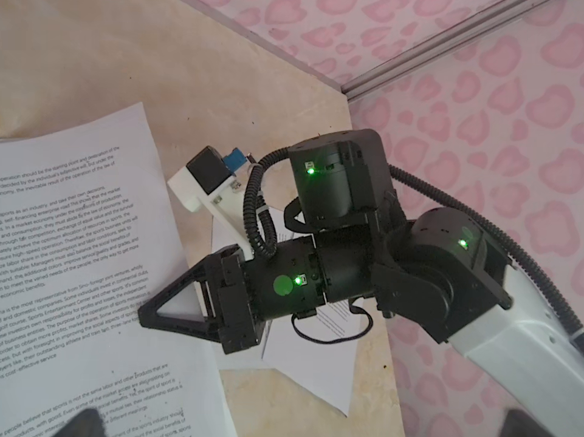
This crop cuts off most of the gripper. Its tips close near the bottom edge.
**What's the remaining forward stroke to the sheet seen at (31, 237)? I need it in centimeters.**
23.8

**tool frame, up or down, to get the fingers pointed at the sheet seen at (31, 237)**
down

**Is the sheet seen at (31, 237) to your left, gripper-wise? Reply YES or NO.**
YES.

